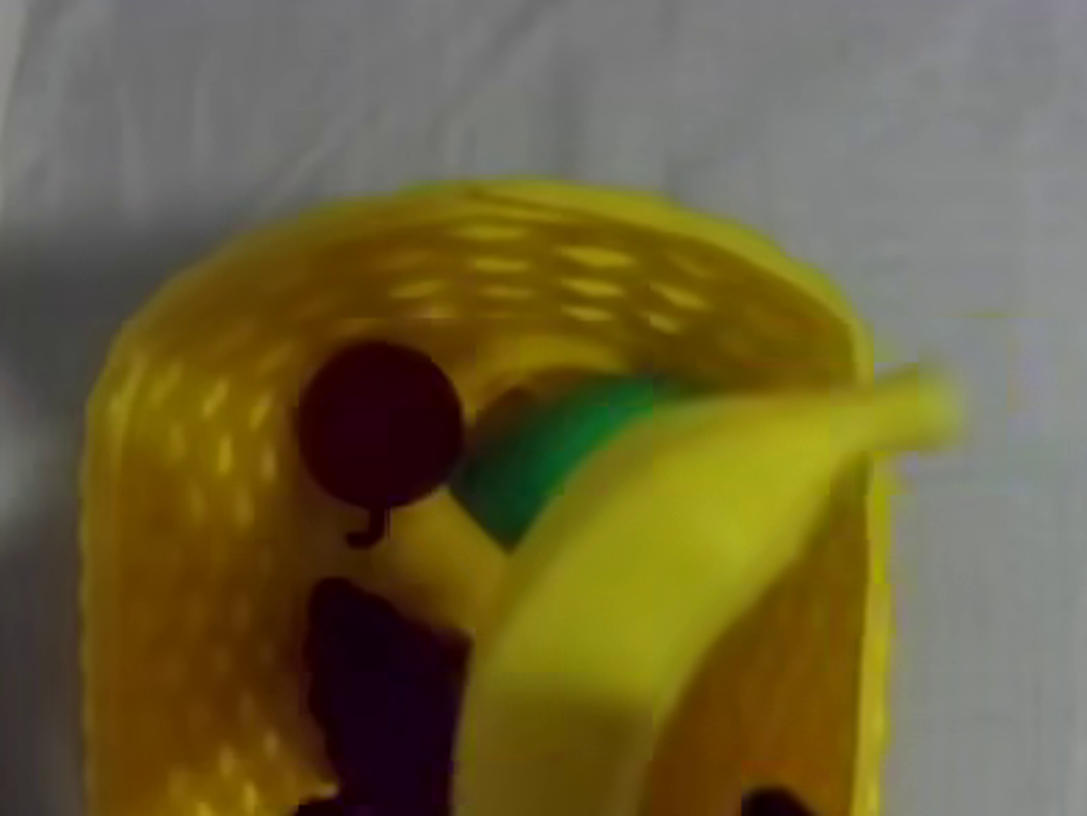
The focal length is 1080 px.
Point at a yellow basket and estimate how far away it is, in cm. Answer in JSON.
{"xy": [145, 518], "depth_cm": 26.9}
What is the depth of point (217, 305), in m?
0.266
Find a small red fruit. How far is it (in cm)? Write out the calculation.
Location: (380, 421)
Edges: (313, 481), (440, 373)
Size in pixels = √((440 - 313)² + (481 - 373)²) = 167 px
Real size ≈ 4.9 cm
Depth = focal length · real size / size in pixels = 1080 · 4.9 / 167 = 31.7 cm
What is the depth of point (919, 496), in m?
0.337
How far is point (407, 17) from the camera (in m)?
0.357
